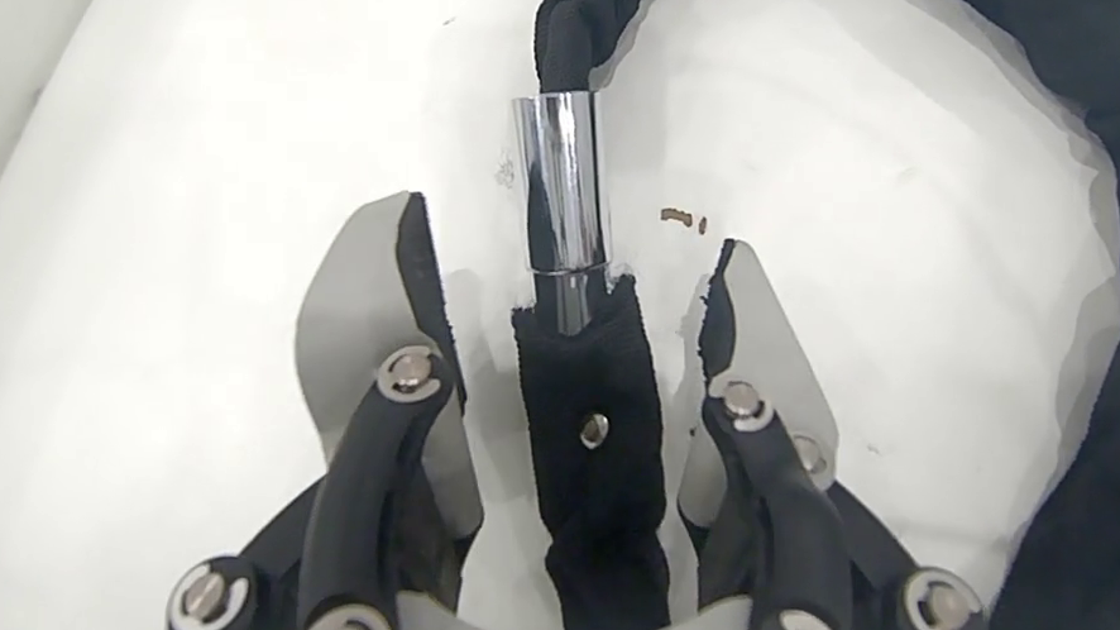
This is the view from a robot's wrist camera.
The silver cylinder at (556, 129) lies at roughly 11.8 centimeters from the camera.
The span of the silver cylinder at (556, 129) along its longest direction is 4.7 centimeters.
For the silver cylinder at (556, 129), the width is 1.6 centimeters.
